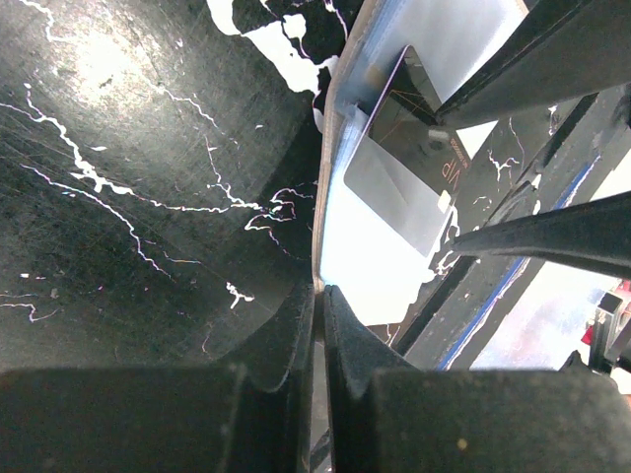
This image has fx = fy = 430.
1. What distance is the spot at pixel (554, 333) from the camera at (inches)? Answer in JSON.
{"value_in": 22.1}
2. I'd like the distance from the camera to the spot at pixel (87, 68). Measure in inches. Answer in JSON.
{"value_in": 3.8}
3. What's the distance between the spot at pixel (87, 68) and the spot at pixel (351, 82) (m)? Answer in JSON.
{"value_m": 0.081}
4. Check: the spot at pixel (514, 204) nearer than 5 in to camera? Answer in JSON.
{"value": false}
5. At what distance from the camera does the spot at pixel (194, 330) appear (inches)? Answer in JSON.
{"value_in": 6.0}
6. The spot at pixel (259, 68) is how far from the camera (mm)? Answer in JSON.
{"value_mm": 125}
